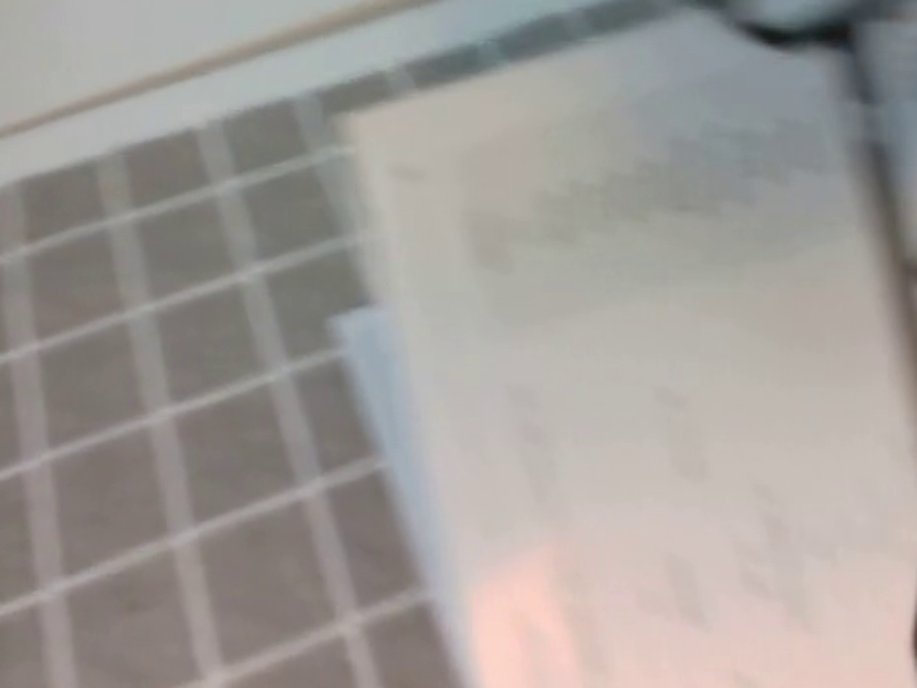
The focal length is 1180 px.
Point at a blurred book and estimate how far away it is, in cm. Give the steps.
Location: (661, 349)
Endpoints: (415, 438), (900, 336)
Size in pixels = √((900 − 415)² + (438 − 336)²) = 496 px
Physical size ≈ 14.9 cm
Distance from the camera = focal length × physical size ÷ size in pixels = 1180 × 14.9 ÷ 496 = 35.4 cm
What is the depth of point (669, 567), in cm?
31.7
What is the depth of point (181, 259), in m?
0.426
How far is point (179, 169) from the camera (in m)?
0.455
